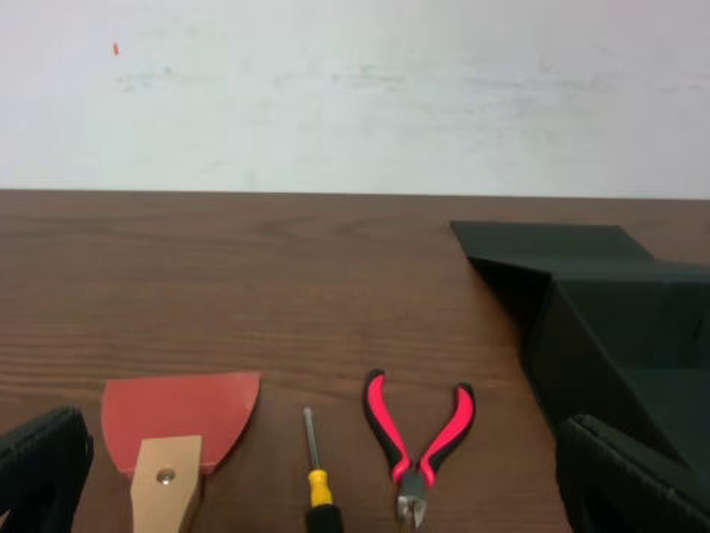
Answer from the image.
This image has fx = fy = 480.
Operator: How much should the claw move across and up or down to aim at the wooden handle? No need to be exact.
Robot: Translate 9cm to the left and 14cm down.
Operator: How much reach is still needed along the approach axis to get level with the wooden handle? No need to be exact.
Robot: 11cm forward.
